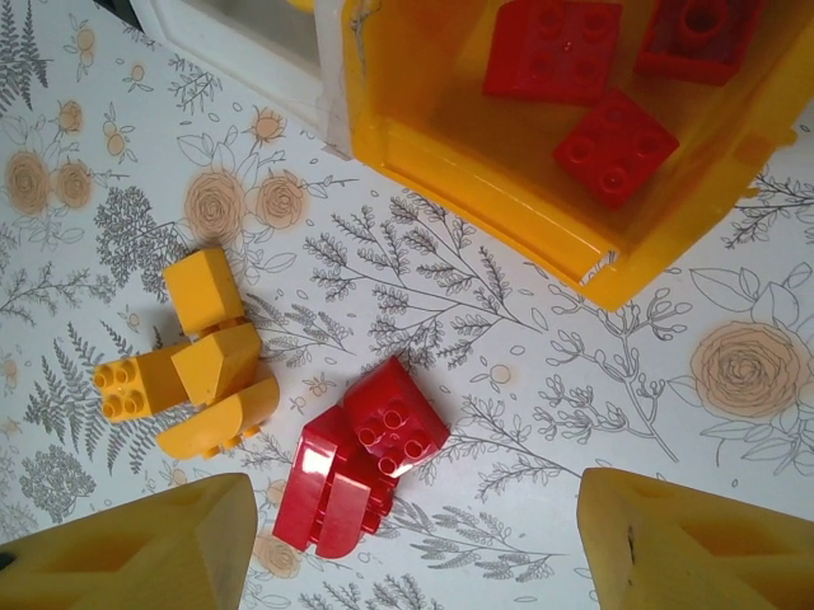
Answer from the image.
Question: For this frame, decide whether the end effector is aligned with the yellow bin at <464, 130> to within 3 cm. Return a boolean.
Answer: False

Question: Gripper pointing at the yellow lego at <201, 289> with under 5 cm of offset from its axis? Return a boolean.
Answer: False

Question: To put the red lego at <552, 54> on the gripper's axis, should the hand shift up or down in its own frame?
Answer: In the end effector's frame, pointing straight at the red lego at <552, 54> requires the gripper to move up.

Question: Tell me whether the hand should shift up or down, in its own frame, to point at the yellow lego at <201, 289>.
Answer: In the gripper's frame, the vertical direction toward the yellow lego at <201, 289> is down.

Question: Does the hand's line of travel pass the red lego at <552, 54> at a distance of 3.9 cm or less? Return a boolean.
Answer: False

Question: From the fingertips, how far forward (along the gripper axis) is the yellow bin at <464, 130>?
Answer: About 15.6 cm along the axis.

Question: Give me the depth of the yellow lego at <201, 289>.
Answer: The yellow lego at <201, 289> sits about 25.7 cm away.

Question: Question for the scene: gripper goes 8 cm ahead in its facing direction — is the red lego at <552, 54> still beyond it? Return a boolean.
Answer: True

